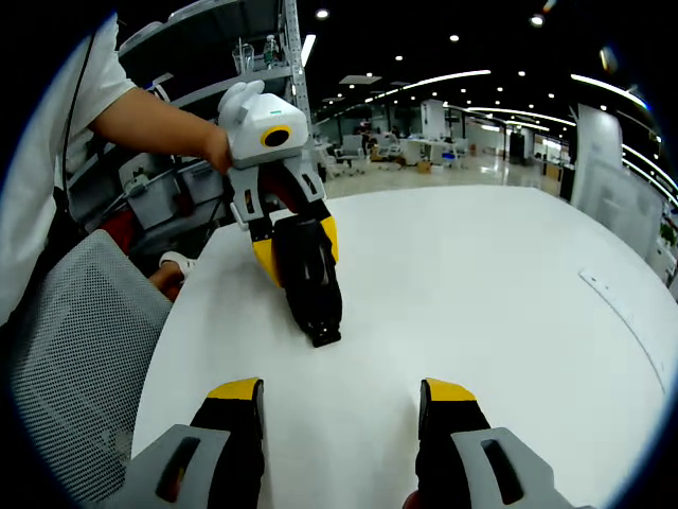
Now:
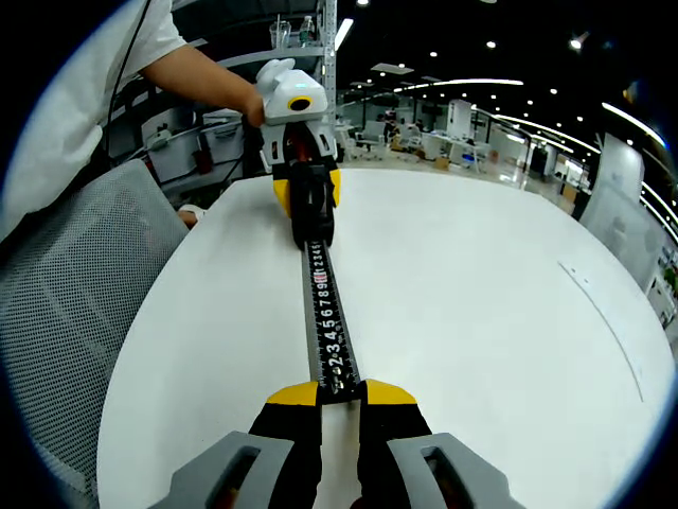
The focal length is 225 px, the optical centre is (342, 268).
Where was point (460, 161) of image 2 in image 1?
[441, 161]
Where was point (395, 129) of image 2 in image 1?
[372, 140]
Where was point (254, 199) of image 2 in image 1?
[241, 254]
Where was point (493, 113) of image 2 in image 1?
[465, 107]
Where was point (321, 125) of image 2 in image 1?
[302, 162]
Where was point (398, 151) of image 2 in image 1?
[379, 161]
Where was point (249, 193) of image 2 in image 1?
[234, 247]
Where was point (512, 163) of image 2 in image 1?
[491, 153]
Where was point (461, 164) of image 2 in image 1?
[443, 164]
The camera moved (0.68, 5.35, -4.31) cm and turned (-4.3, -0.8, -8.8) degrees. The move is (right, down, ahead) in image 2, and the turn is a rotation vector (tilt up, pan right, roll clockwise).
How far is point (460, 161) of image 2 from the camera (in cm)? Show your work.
In image 1: (441, 161)
Lens distortion: too large to triangulate
Depth by eye ≈ 386.1 cm
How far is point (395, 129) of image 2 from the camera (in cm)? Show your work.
In image 1: (372, 140)
Lens distortion: too large to triangulate
Depth by eye ≈ 444.8 cm
